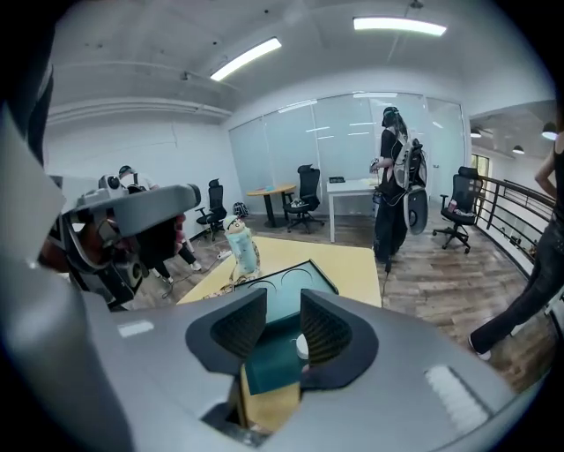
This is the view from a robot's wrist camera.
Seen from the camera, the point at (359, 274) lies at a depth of 0.38 m.
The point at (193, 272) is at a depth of 1.62 m.
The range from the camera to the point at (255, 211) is 3.55 m.
